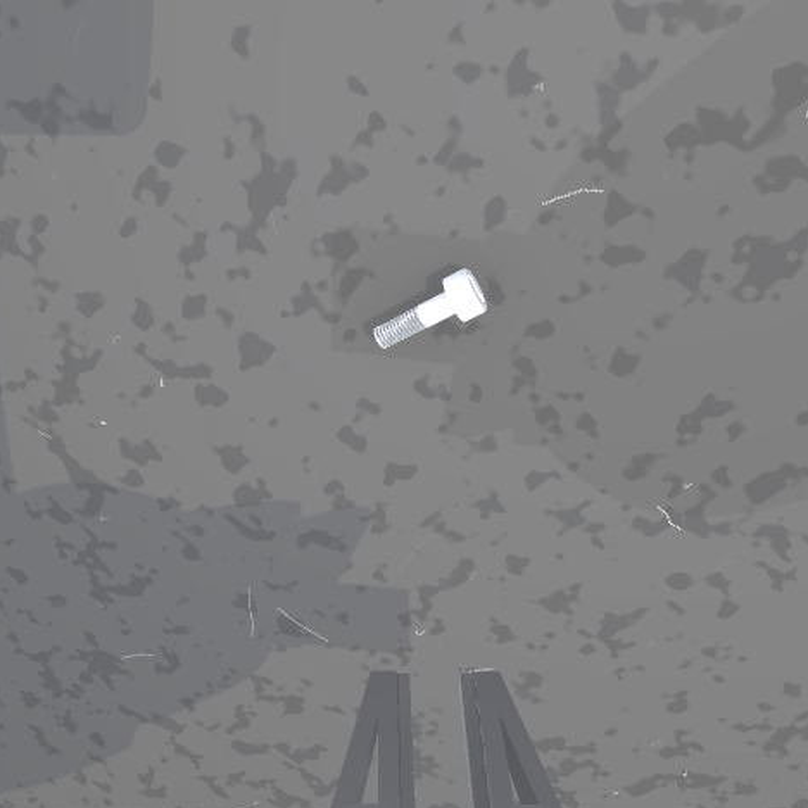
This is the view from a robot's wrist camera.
* **sideways move to the surface at column 738, row 615:** Right by 77 millimeters
* **forward gap from the gripper tips along the gripper's pointing direction to the bolt:** 55 millimeters
* **fingers to the surface at column 738, row 615 forward along the gripper's pointing direction:** 41 millimeters
